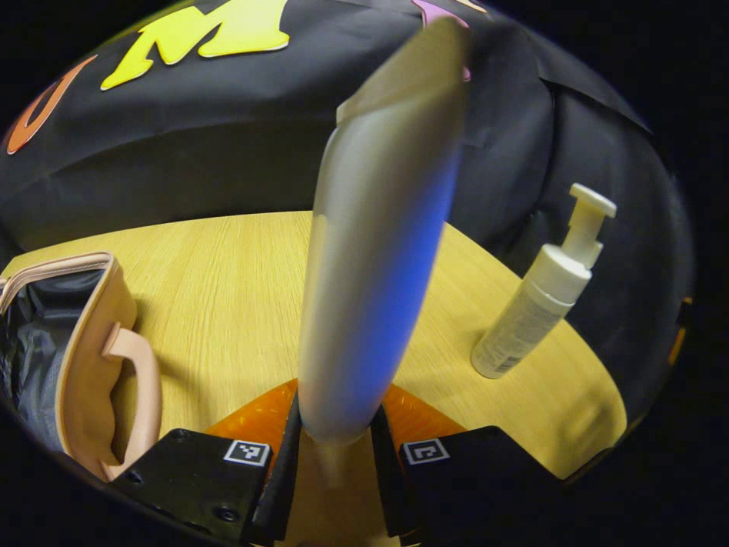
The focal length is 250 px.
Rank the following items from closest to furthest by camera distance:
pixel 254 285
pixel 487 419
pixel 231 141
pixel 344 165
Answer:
1. pixel 344 165
2. pixel 487 419
3. pixel 254 285
4. pixel 231 141

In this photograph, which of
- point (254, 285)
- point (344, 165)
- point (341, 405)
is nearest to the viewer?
point (344, 165)

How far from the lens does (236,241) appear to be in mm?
296

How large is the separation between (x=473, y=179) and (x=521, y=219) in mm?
206

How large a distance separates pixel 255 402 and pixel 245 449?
0.145 feet

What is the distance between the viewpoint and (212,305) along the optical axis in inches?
7.65

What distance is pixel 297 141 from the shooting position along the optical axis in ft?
1.051

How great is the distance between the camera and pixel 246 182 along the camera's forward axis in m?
0.332

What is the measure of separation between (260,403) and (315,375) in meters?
0.048

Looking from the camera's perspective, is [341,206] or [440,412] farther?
[440,412]

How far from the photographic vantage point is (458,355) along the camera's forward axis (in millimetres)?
194

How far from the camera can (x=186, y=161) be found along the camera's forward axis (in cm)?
26.2

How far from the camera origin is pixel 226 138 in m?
0.270

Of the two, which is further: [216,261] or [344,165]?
[216,261]

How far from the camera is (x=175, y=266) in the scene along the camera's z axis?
23.0 cm

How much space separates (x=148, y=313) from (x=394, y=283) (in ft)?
0.792

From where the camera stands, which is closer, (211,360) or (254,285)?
(211,360)

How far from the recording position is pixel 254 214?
1.228 ft

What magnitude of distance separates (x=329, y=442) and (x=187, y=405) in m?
0.104

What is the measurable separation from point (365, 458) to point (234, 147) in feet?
1.437

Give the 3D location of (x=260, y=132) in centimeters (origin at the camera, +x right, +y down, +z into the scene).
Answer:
(-15.1, -24.6, 28.7)

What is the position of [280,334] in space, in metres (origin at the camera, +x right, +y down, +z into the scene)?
(-0.068, 0.057, 0.185)

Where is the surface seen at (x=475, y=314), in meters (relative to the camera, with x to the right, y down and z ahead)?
(0.123, 0.050, 0.244)
